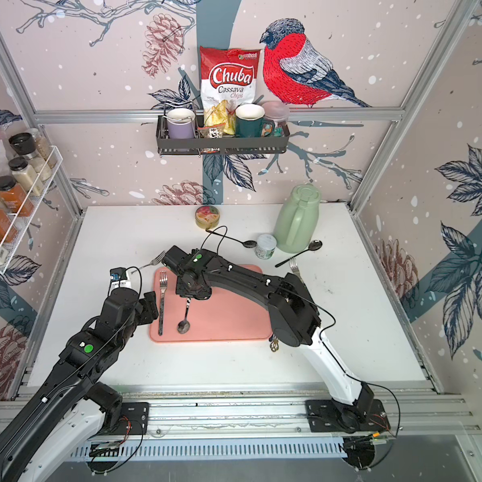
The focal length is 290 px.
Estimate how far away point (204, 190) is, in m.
1.24
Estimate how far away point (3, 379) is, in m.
0.81
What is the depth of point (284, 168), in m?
1.18
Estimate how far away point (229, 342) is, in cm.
87.4
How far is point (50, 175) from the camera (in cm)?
88.0
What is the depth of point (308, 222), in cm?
95.2
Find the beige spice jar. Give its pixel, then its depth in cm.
(25, 176), 77.4 cm
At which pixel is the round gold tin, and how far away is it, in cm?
(207, 217), 115.8 cm
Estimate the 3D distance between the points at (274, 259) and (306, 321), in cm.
48.1
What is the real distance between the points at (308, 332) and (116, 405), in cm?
45.4
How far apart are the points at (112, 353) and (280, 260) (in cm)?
70.1
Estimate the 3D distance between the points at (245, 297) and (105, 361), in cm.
30.6
